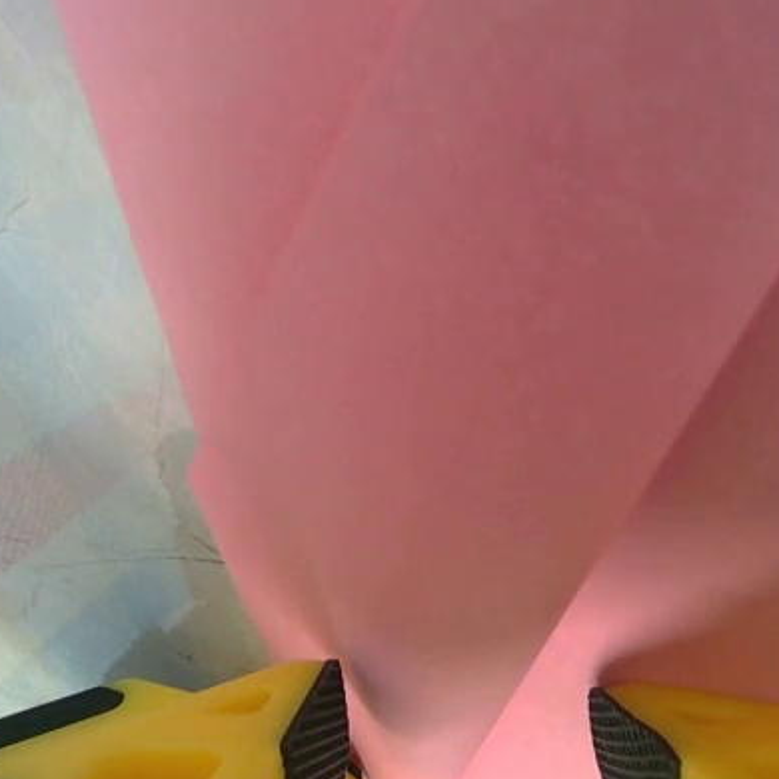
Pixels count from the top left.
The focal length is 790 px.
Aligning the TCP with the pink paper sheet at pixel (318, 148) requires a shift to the left.
